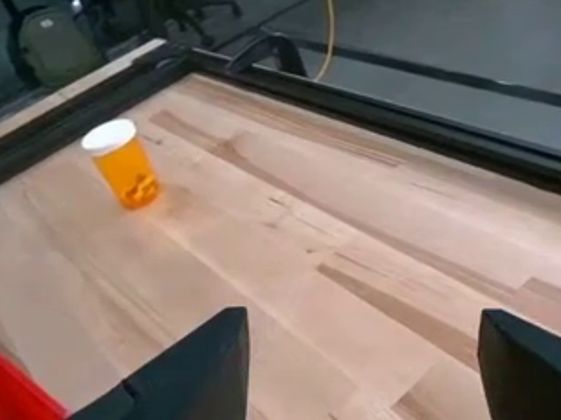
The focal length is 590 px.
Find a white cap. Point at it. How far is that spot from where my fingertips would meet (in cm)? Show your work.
Where the fingertips would meet: at (374, 329), depth ≈ 10.9 cm
White cap: at (112, 136), depth ≈ 48.5 cm
Ahead = object depth − fingertip depth = 48.5 − 10.9 = 37.6 cm
Right of the fingertips ≈ -18.1 cm
Down from the fingertips ≈ -9.6 cm
Straight-line distance = √(ahead² + right² + down²) = √(37.6² + (-18.1)² + (-9.6)²) = 42.8 cm
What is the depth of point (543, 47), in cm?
238.2
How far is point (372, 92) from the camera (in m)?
2.459
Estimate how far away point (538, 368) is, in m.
0.082
